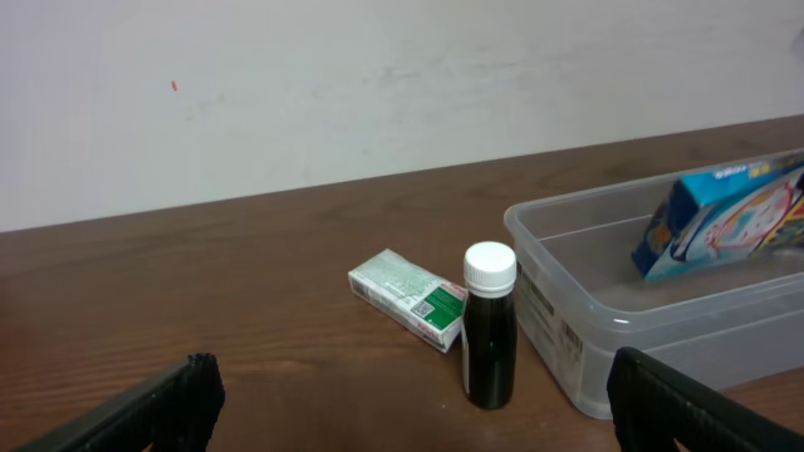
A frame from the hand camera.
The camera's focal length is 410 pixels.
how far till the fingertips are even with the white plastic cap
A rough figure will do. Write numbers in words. thirteen centimetres
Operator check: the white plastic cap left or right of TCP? right
